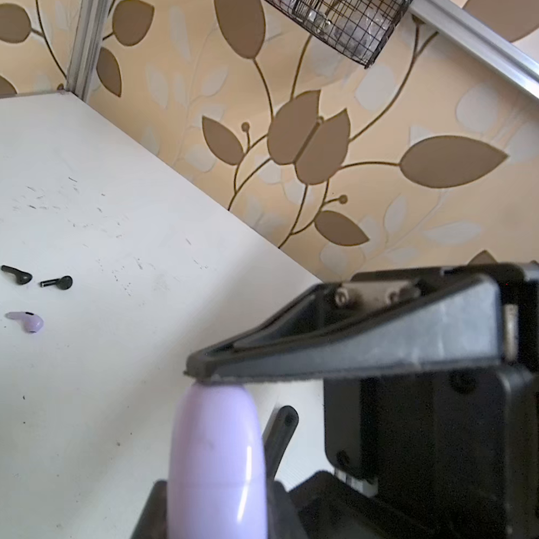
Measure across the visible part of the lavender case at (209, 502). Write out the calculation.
Real span ≈ 1.9 cm
Edge pixels: (168, 500), (267, 505)
Span in the image = √((267 − 168)² + (505 − 500)²) = 99 px
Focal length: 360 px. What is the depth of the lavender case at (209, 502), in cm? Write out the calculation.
Depth = focal length × real span / span in the image = 360 × 1.9 / 99 = 6.9 cm
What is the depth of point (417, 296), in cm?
10.4
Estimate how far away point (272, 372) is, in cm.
8.7
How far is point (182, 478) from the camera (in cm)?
7.0
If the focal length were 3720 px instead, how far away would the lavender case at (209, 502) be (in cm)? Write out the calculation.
Depth = focal length × real span / span in the image = 3720 × 1.9 / 99 = 71.4 cm
